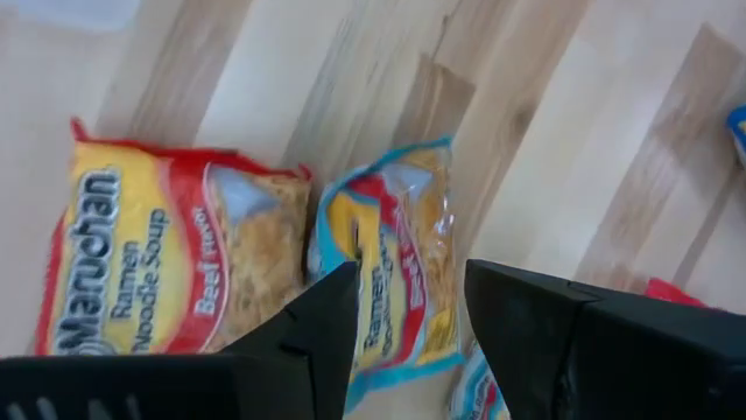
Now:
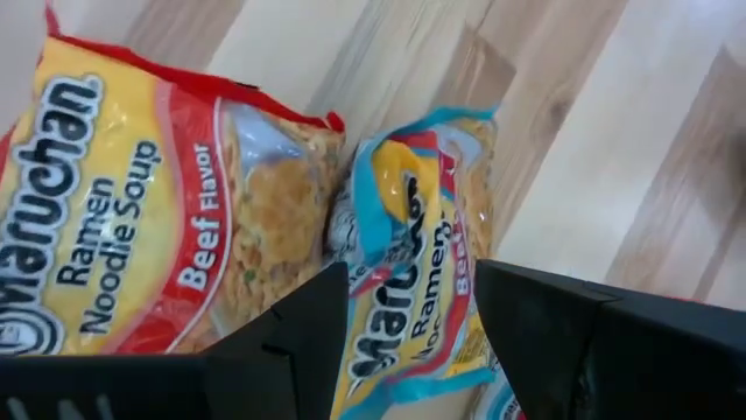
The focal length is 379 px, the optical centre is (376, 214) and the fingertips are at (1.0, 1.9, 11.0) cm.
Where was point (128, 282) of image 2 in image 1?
[159, 312]
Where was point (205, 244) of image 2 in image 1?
[211, 281]
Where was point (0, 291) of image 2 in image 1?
[77, 329]
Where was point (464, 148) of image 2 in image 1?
[412, 183]
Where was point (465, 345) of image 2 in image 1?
[433, 338]
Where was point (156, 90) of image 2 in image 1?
[159, 168]
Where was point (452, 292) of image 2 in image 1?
[405, 305]
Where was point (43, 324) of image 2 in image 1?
[107, 349]
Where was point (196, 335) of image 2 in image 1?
[214, 346]
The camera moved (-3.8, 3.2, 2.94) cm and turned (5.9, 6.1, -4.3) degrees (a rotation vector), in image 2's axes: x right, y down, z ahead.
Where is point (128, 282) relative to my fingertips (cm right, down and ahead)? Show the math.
In image 1: (159, 312)
Lens distortion: small
Without the rotation = (159, 312) rotated by (-5.9, -6.1, 4.3) degrees = (84, 344)
Shift in y = 344 - 282 = 62 px
Pixels from centre = 344 - 214 = 130 px
Depth = (focal length * move down - pixels from centre * move ahead) / shift = (379 * 3.2 - 130 * 2.94) / 62 = (1212.8 - 382.2) / 62 = 830.6 / 62 = 13.4 cm
Right of the camera = (x - centre x) * depth / focal length = (128 - 376) * 13.4 / 379 = -8.8 cm
Down from the camera = (y - centre y) * depth / focal length = (282 - 214) * 13.4 / 379 = 2.4 cm
From the fingertips = (right, down, depth) - fingertips = (-8.8, 2.4, 13.4) - (1.0, 1.9, 11.0) = (-9.8, 0.5, 2.4) cm
Between the fingers? no
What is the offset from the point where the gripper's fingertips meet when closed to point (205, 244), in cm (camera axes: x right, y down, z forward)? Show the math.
In image 1: (211, 281)
Lens distortion: small
Without the rotation = (211, 281) rotated by (-5.9, -6.1, 4.3) degrees = (149, 312)
Shift in y = 312 - 244 = 68 px
Pixels from centre = 312 - 214 = 98 px
Depth = (focal length * move down - pixels from centre * move ahead) / shift = (379 * 3.2 - 98 * 2.94) / 68 = (1212.8 - 288.12) / 68 = 924.68 / 68 = 13.6 cm
Right of the camera = (x - centre x) * depth / focal length = (205 - 376) * 13.6 / 379 = -6.1 cm
Down from the camera = (y - centre y) * depth / focal length = (244 - 214) * 13.6 / 379 = 1.1 cm
From the fingertips = (right, down, depth) - fingertips = (-6.1, 1.1, 13.6) - (1.0, 1.9, 11.0) = (-7.1, -0.8, 2.6) cm
Between the fingers? no
